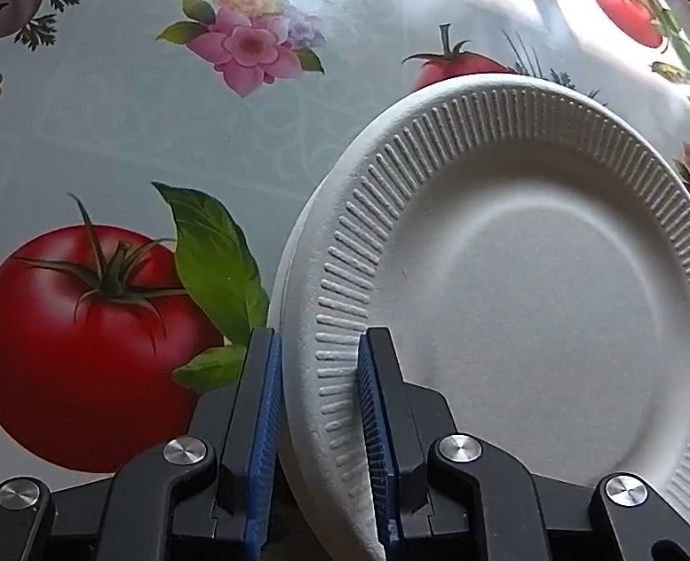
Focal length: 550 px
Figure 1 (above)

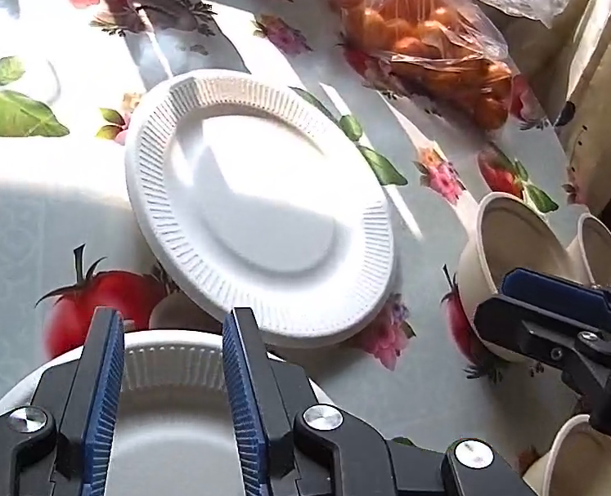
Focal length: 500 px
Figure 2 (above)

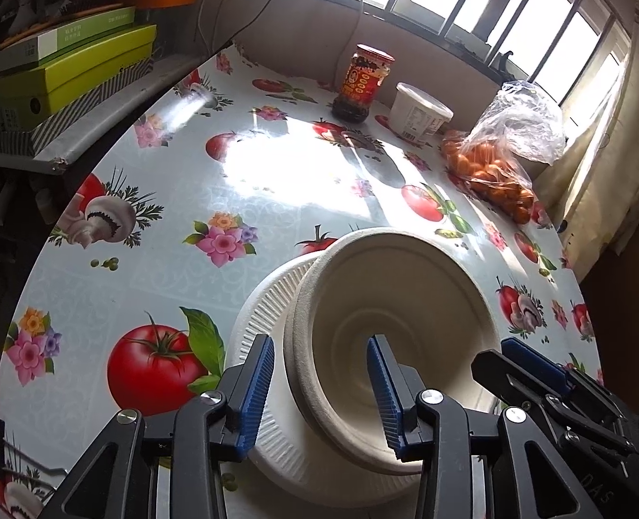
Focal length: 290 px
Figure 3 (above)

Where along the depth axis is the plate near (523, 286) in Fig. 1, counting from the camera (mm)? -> 162 mm.
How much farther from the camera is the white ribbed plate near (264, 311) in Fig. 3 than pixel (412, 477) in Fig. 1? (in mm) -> 91 mm.
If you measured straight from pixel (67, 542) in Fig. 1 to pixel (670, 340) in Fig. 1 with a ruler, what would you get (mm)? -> 196 mm.
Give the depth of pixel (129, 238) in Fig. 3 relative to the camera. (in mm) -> 197 mm.
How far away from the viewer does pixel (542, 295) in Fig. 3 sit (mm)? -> 352 mm.
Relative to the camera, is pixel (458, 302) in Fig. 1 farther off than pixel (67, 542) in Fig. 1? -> Yes.
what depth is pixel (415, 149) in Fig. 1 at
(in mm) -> 148 mm.
